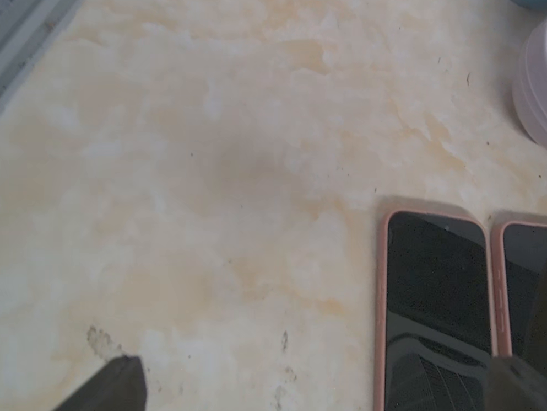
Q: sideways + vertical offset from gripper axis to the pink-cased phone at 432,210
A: right: 8.9 cm, then down: 5.9 cm
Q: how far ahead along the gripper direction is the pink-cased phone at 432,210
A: 14.7 cm
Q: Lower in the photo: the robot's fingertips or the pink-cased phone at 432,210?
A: the robot's fingertips
